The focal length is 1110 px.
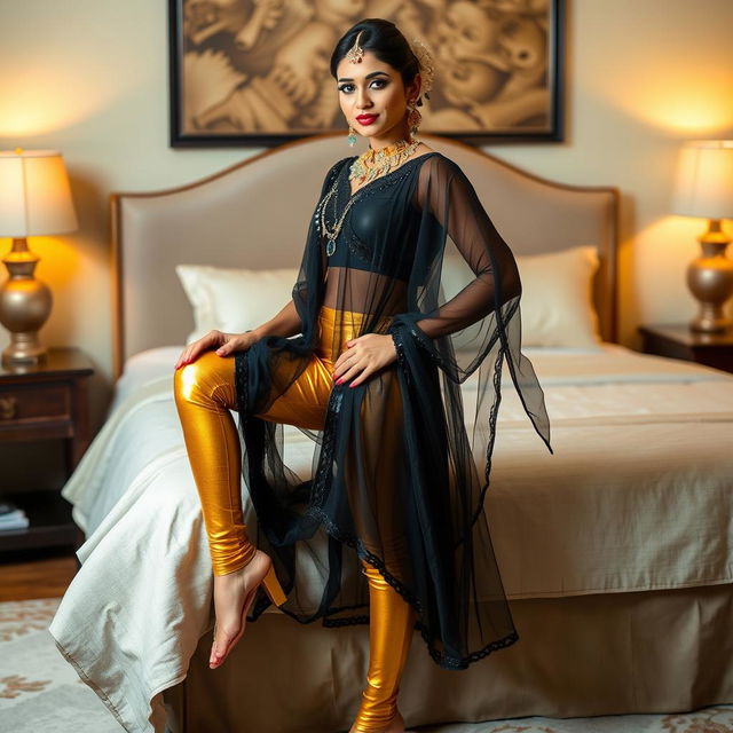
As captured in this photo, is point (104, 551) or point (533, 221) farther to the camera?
point (533, 221)

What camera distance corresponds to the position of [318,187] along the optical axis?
13.6 feet

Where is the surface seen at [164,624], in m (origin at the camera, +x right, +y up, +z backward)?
(-0.40, -0.51, -2.21)

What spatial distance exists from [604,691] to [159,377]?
1738mm

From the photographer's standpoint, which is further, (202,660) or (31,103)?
(31,103)

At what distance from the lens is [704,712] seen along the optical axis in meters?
2.58

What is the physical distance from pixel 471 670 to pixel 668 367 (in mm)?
1521

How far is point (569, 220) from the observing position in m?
4.35

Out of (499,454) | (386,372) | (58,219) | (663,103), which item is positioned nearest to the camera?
(386,372)

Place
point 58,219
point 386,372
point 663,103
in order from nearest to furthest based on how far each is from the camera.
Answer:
point 386,372 < point 58,219 < point 663,103

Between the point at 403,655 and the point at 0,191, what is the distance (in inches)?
87.2

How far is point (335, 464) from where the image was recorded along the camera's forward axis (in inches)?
87.5

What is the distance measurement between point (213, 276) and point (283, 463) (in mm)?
1630

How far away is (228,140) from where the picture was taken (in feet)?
13.5

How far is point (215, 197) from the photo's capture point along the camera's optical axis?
409 centimetres

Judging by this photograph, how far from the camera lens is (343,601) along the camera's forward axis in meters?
2.38

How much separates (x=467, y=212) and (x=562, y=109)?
2386mm

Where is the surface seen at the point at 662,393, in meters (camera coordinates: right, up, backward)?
(0.87, -0.08, -3.28)

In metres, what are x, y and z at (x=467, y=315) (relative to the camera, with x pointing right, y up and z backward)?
(0.20, 0.10, -2.16)

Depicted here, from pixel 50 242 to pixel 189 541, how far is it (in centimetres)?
213

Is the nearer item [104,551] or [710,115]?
[104,551]

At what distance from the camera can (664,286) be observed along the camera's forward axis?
15.1ft

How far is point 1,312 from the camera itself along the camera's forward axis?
377cm
